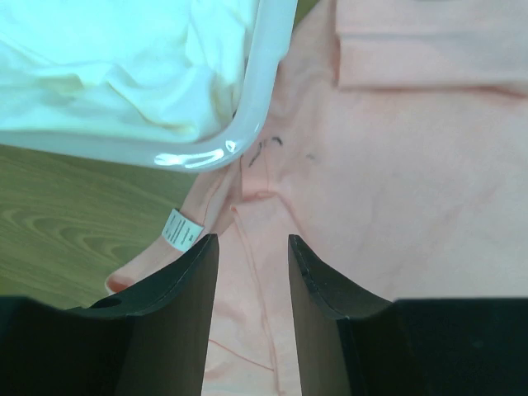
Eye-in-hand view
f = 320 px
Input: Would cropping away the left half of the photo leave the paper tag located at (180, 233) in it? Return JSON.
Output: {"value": "no"}
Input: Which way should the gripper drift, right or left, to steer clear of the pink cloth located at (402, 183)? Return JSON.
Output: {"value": "left"}
